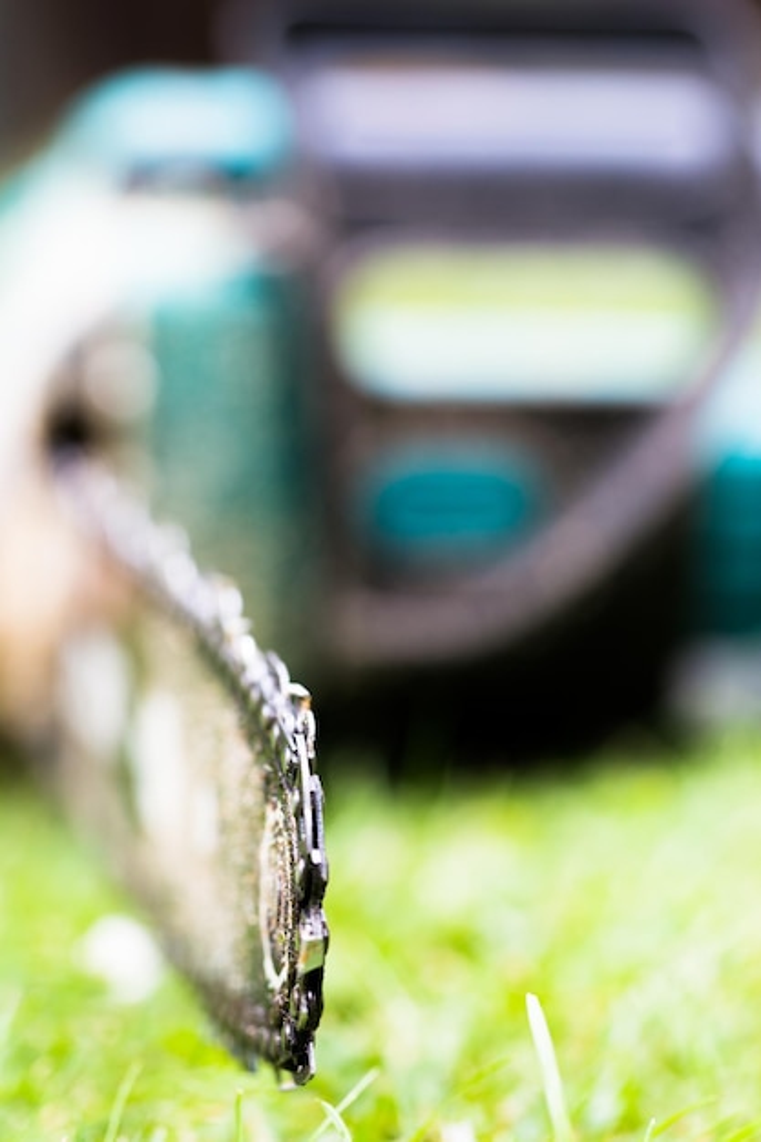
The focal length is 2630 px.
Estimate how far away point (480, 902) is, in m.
0.67
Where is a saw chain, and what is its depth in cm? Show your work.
Location: (236, 772)
Edge pixels: (93, 466), (296, 1079)
Size in pixels = sqrt((296 - 93)^2 + (1079 - 466)^2) = 646 px
Physical size ≈ 13.0 cm
Depth = focal length * physical size / size in pixels = 2630 * 13.0 / 646 = 52.9 cm
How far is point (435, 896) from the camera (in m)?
0.68
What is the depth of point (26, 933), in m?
0.66
